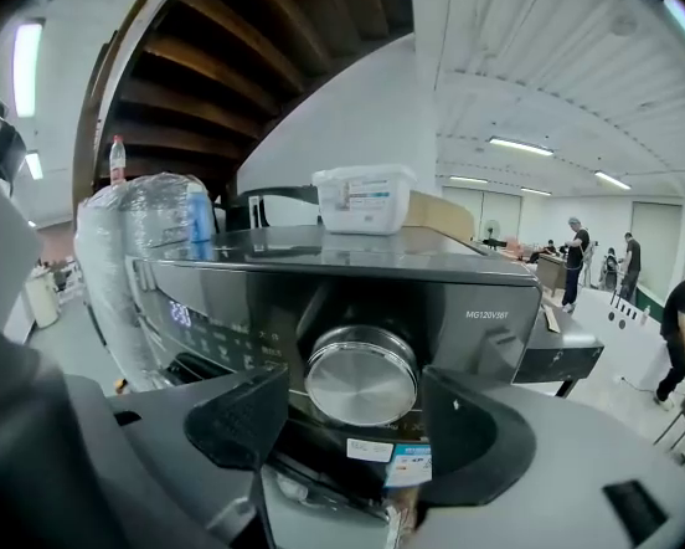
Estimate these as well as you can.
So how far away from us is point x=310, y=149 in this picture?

1.40 meters from the camera.

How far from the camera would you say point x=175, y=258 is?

Estimated at 0.13 meters.

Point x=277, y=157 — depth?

1.47 meters from the camera.

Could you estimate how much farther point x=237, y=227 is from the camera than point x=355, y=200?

Point x=237, y=227 is farther by 0.88 meters.

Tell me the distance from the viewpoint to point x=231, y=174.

Estimated at 1.62 meters.

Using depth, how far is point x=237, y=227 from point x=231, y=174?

Close to 0.95 meters.

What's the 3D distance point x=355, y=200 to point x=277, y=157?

roughly 1.64 meters

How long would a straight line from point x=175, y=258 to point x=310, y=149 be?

roughly 1.64 meters

